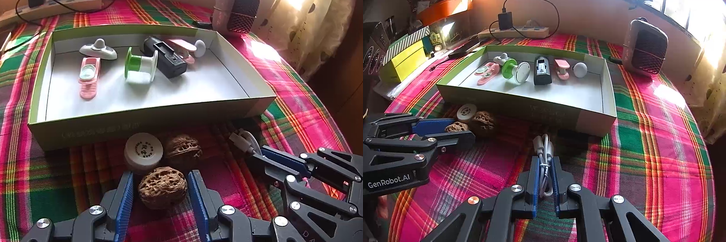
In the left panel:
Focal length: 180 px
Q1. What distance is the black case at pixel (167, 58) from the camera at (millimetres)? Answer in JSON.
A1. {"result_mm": 194}

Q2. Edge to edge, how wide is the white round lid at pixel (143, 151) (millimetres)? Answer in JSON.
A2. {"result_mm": 27}

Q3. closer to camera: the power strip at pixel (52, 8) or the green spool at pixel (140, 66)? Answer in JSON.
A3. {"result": "green spool"}

